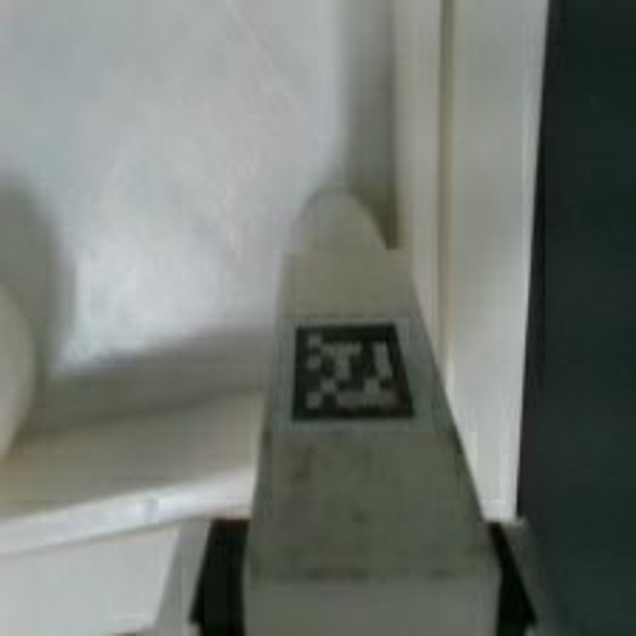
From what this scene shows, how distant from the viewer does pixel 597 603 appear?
0.595 feet

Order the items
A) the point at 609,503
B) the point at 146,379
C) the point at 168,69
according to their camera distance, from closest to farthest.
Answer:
1. the point at 168,69
2. the point at 146,379
3. the point at 609,503

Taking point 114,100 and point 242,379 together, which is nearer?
point 114,100

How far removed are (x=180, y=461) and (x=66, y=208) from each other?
2.14 inches

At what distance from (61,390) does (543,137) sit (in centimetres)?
16.0

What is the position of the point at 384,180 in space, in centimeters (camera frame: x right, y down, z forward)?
(1.9, -2.3, 13.5)

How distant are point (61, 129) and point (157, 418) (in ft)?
0.188

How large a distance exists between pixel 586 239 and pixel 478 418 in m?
0.053

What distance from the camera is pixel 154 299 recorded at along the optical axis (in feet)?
0.466

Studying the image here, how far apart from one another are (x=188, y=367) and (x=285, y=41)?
0.218 ft

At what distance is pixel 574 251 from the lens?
0.146 metres

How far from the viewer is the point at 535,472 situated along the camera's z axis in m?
0.164

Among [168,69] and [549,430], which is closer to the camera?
[168,69]

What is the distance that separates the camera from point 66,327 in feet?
0.470

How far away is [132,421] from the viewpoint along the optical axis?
0.494 ft

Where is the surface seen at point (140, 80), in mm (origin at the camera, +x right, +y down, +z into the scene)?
(-51, -37, 127)

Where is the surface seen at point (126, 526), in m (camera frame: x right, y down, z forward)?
(-0.058, 0.036, 0.134)

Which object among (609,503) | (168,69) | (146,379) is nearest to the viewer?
(168,69)

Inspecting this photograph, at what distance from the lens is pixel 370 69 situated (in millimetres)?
128

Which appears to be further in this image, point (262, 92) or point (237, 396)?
point (237, 396)

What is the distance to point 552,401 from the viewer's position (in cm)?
15.8

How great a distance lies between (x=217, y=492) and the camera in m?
0.132

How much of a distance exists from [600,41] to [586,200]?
0.027m
